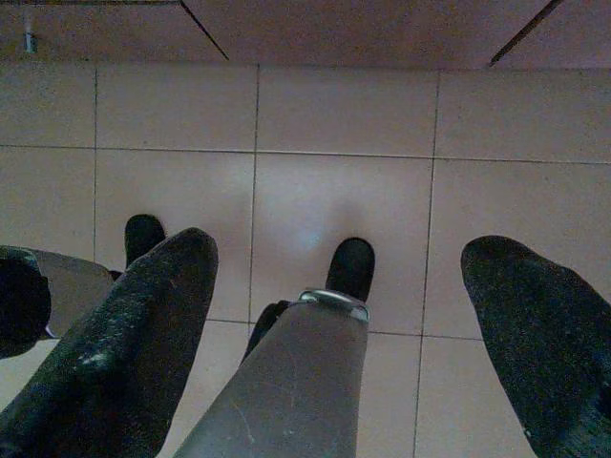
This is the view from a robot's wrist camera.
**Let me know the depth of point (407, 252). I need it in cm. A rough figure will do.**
64cm

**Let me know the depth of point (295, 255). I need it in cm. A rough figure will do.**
66cm

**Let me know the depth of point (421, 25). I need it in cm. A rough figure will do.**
45cm

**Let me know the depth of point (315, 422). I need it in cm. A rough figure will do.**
15cm

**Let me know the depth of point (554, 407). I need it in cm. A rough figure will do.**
7cm

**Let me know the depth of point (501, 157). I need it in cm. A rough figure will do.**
62cm

